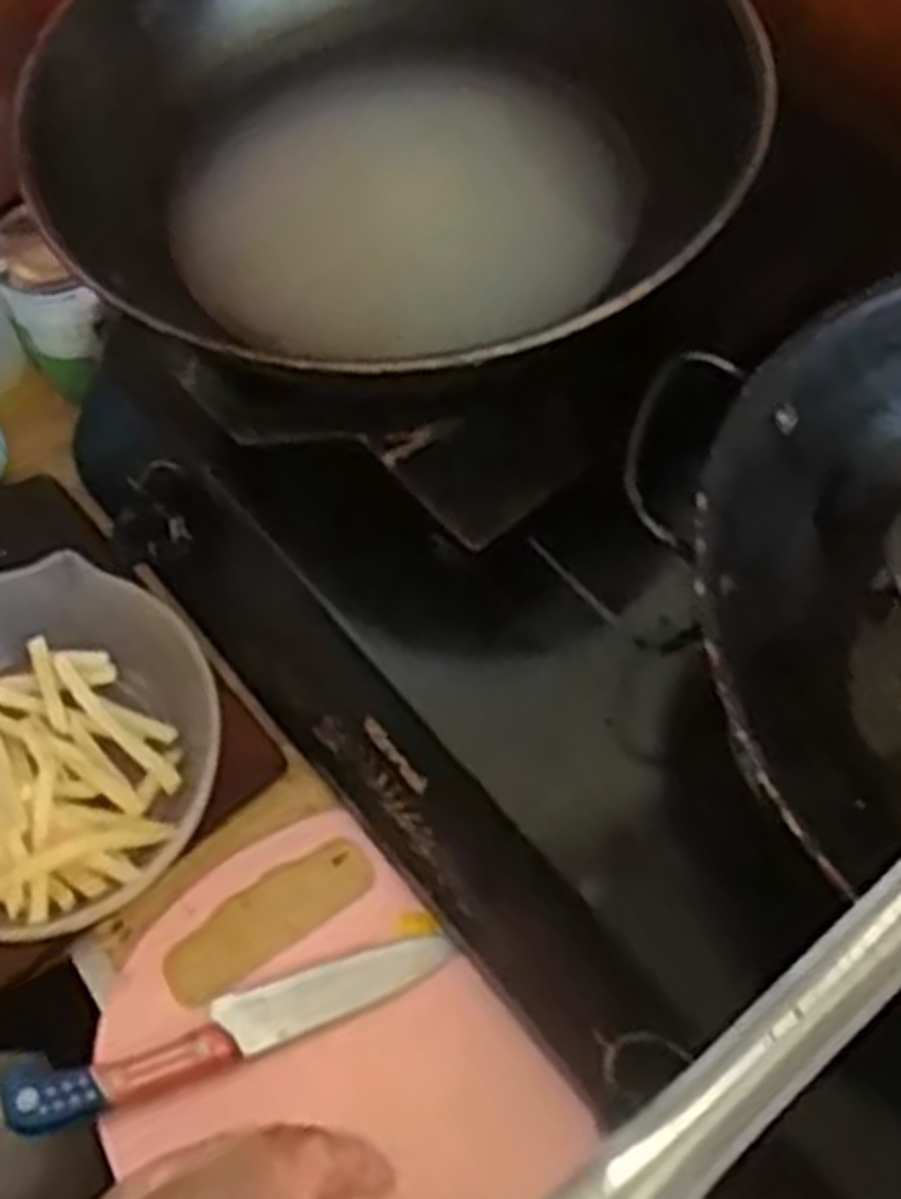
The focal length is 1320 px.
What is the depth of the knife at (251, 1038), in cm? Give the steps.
Edge pixels: (1, 1114), (455, 951)
Physical size across the line of sight ≈ 21.2 cm
Size in the image = sqrt((455 - 1)^2 + (1114 - 951)^2) = 482 px
Depth = focal length * physical size / size in the image = 1320 * 21.2 / 482 = 58.1 cm
